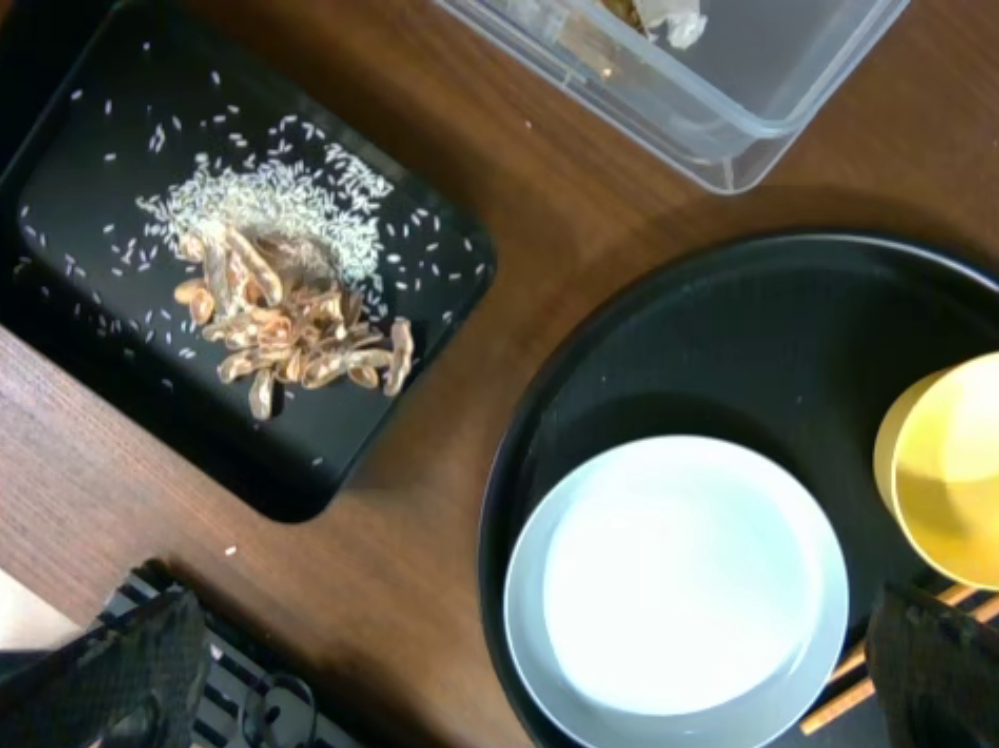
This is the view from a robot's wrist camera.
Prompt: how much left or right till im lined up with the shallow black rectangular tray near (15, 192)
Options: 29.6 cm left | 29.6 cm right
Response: 29.6 cm left

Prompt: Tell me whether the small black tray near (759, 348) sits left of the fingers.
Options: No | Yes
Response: No

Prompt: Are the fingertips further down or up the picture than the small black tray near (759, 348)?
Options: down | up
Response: down

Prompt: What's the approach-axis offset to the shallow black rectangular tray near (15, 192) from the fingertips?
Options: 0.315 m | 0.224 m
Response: 0.315 m

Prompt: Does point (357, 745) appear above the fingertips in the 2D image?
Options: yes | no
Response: no

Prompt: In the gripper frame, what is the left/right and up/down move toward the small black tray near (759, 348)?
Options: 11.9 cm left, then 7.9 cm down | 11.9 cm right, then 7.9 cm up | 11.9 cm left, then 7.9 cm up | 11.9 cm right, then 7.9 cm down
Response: 11.9 cm right, then 7.9 cm down

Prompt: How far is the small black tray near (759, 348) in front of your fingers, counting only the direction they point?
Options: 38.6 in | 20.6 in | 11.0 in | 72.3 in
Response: 11.0 in

